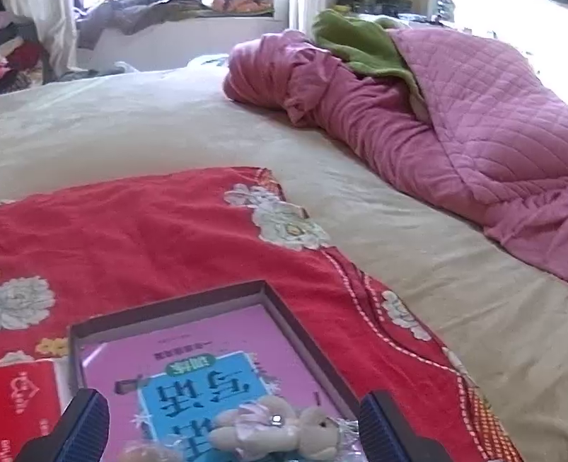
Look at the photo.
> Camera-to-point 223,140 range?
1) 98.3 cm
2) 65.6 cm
1) 98.3 cm
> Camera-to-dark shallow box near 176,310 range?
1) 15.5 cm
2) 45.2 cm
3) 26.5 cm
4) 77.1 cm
2) 45.2 cm
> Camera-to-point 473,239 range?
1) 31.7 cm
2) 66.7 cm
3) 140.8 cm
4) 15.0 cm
2) 66.7 cm
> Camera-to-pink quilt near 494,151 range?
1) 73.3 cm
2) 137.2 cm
1) 73.3 cm
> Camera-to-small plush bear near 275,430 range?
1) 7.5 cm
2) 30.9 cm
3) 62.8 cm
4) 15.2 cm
2) 30.9 cm
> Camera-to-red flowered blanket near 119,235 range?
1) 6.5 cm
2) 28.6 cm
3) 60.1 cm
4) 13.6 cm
3) 60.1 cm
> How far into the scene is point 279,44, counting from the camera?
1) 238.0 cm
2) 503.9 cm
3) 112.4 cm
3) 112.4 cm
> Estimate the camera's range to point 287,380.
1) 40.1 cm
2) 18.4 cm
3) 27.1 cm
1) 40.1 cm
